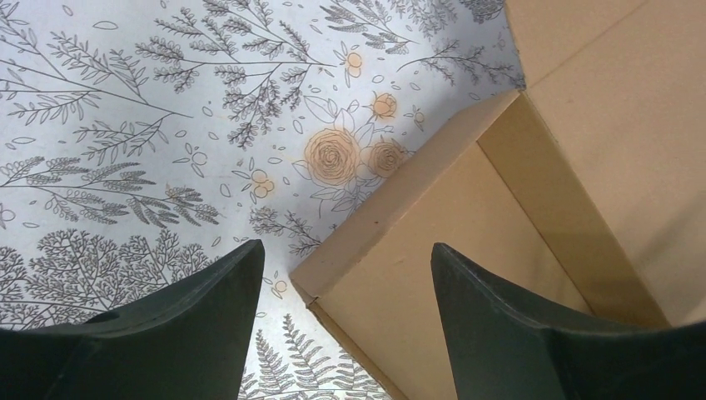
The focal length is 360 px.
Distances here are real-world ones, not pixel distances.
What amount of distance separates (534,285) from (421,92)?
0.627 feet

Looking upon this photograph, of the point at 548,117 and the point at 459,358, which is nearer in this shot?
the point at 459,358

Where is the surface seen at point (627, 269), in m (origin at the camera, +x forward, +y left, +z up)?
(0.271, -0.208, -0.050)

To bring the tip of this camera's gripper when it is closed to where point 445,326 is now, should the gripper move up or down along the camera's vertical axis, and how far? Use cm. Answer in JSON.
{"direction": "down", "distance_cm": 2.5}

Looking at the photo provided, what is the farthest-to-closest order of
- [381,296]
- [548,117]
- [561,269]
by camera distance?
[561,269] → [381,296] → [548,117]

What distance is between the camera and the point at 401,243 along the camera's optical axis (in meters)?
0.26

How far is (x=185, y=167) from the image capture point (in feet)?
0.70

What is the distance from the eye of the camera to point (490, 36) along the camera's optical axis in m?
0.30

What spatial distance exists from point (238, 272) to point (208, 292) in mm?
23

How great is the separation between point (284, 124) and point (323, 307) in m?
0.12

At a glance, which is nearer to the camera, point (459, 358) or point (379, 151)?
point (459, 358)

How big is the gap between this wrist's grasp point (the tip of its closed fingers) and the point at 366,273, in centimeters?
10.6

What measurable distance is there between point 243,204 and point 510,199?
0.21 meters

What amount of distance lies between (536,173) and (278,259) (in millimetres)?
193

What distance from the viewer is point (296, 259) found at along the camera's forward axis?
0.774ft

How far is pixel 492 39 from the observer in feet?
0.98

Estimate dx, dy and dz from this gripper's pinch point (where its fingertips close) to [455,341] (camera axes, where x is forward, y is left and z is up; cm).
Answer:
(-3.3, -3.5, -2.6)

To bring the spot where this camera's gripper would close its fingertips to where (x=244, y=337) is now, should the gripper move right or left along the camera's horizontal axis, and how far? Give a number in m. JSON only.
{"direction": "left", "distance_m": 0.036}

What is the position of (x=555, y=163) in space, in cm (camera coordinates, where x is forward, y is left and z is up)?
(23.8, -13.4, 2.7)

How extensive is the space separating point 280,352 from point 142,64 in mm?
194

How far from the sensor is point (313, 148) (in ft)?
0.79

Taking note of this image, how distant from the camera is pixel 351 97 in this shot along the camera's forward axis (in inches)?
9.93

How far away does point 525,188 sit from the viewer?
28.2 centimetres

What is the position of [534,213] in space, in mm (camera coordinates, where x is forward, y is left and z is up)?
(297, -150, -8)

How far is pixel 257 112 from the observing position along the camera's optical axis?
0.751 ft

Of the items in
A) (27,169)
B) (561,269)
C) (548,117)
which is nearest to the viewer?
(27,169)

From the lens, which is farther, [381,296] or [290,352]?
[381,296]
